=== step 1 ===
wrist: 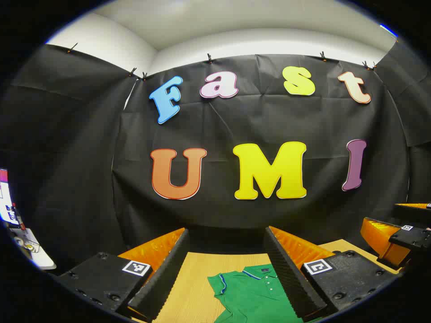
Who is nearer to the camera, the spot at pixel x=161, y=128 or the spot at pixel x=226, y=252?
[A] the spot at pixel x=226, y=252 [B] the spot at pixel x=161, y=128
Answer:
A
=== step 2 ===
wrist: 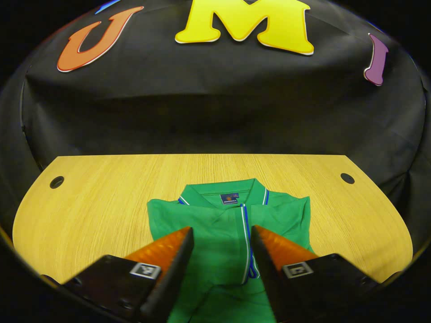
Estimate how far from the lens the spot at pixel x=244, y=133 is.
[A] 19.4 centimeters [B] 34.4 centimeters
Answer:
B
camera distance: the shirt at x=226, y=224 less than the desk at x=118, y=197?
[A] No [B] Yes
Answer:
B
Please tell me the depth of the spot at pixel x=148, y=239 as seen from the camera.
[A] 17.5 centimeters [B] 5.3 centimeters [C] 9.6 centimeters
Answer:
A
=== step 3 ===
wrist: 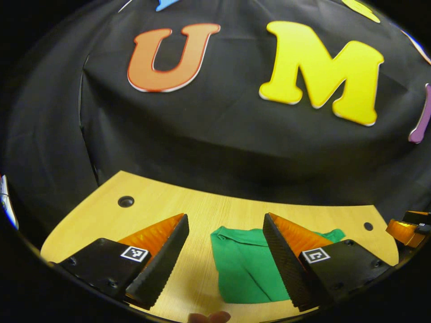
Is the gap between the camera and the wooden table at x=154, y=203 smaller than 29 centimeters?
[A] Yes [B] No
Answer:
B
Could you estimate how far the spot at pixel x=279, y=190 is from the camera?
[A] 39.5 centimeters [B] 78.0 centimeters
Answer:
A
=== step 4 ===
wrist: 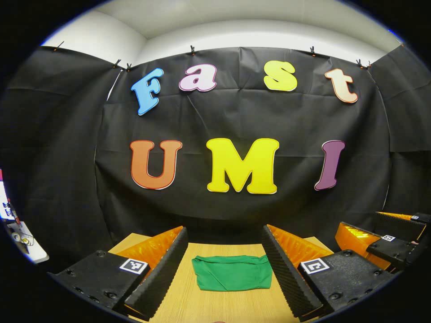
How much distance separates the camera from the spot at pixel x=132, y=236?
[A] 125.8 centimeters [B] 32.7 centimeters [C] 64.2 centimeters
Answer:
C
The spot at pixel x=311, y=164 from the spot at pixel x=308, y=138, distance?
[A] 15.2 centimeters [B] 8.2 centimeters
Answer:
A
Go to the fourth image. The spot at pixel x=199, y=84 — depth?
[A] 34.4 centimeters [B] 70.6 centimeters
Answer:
B
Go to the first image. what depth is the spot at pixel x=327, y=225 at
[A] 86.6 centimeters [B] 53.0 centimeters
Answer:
B
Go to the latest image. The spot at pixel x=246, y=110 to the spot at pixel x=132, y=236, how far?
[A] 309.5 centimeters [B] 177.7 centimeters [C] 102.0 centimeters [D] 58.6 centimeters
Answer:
C
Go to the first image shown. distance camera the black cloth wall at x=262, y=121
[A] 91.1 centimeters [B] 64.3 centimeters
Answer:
B
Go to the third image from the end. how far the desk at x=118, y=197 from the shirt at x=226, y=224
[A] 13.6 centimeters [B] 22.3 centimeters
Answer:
B
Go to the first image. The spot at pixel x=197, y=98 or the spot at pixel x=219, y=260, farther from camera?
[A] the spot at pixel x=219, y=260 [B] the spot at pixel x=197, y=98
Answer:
B
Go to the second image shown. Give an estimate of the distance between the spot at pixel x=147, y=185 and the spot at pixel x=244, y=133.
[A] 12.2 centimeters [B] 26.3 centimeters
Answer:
B
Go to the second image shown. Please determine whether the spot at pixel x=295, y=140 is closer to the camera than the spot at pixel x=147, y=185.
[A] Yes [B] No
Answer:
B
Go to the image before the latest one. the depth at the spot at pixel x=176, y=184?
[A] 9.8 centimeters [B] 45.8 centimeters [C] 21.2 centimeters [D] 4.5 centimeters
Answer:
B
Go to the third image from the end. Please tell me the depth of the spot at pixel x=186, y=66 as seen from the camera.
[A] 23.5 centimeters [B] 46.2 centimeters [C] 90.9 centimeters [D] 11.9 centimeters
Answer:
A
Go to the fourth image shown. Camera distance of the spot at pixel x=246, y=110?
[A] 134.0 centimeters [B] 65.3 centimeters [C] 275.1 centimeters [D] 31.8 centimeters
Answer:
B
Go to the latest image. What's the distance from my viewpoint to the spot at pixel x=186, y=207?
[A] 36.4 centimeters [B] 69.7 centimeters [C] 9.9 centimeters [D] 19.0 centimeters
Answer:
B
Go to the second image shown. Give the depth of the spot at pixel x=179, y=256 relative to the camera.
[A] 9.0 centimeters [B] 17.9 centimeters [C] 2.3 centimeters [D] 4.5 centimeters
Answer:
A
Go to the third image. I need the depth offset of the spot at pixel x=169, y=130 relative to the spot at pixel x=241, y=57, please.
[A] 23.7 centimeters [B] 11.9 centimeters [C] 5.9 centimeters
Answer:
B
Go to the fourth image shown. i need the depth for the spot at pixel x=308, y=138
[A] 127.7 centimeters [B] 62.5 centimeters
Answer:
B
